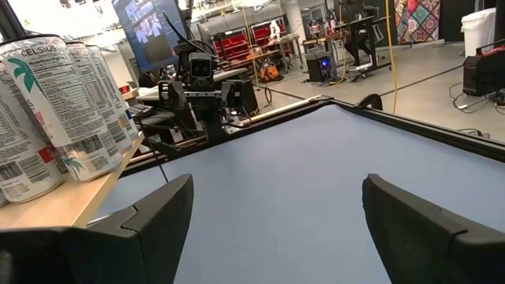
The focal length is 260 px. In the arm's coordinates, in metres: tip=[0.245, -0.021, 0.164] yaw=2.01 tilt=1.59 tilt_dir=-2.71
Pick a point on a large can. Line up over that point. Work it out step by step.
Large can: at (41, 66)
Where the gripper would land: below the image
Gap right in the image ~ -0.199 m
Gap up in the image ~ 0.161 m
Image right, in the arm's axes = (cos(yaw), sin(yaw)) = (cos(2.01), sin(2.01)) = (-0.425, 0.905)
Image up, in the arm's axes = (-sin(yaw), cos(yaw)) = (-0.905, -0.425)
Move = gap right * image right + gap up * image up = -0.199 * (-0.425, 0.905) + 0.161 * (-0.905, -0.425) = (-0.061, -0.249) m
New position = tip + move = (0.245, -0.021) + (-0.061, -0.249) = (0.184, -0.270) m
Distance to move = sqrt((-0.061)**2 + (-0.249)**2) = 0.256 m
Lined up to begin with (within 0.02 m)? 0.256 >= 0.02, so no
